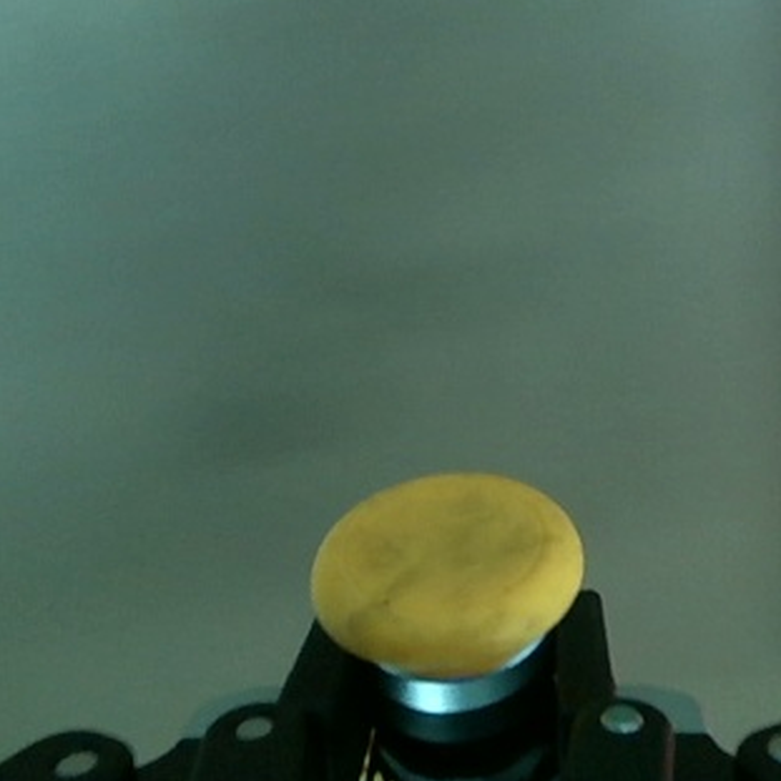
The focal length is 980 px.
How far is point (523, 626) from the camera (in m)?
0.141
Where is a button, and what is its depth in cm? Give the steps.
Position in the image: (445, 576)
Opposite edges: (310, 576), (583, 576)
Apparent size = 583 - 310 = 273 px
Real size ≈ 4.4 cm
Distance from the camera = focal length · real size / apparent size = 980 · 4.4 / 273 = 15.8 cm
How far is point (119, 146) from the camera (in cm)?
38.7
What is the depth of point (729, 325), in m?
0.401
